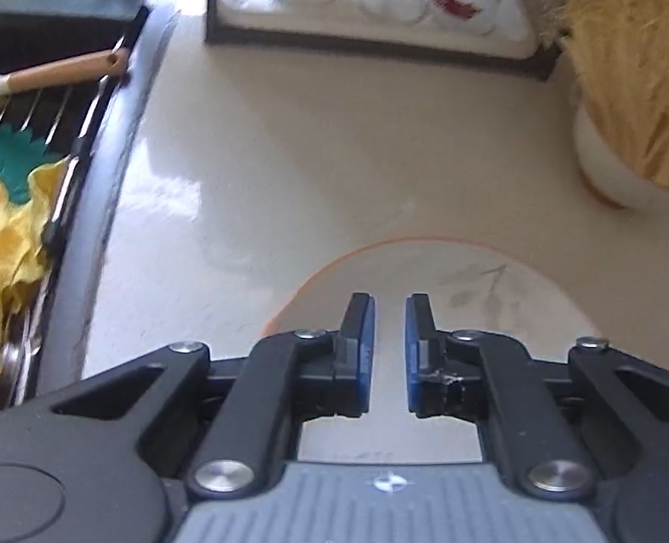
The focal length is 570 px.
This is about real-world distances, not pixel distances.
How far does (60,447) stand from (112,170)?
30.2 centimetres

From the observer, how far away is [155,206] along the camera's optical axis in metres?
0.33

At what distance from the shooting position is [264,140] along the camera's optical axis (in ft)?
1.20

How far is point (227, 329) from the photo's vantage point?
0.30 m

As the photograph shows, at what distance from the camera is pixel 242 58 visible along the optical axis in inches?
15.65

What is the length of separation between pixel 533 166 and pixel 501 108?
58 millimetres

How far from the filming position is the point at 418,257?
28.8 centimetres

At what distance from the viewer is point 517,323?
0.30m

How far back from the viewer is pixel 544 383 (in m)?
0.09

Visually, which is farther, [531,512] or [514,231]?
[514,231]

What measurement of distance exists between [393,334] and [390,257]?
0.05 meters

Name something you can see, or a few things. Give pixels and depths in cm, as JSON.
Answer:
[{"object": "plate", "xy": [470, 284], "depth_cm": 29.6}, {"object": "tabletop", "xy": [334, 125], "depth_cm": 38.2}]

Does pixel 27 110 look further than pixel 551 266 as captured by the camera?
Yes

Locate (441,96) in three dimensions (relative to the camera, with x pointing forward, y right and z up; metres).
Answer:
(0.414, 0.081, 0.133)

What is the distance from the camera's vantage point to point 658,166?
350 mm

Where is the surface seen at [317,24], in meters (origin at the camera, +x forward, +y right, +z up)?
(0.401, -0.016, 0.186)

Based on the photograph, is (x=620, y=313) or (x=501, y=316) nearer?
(x=501, y=316)

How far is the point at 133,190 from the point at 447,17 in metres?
0.29
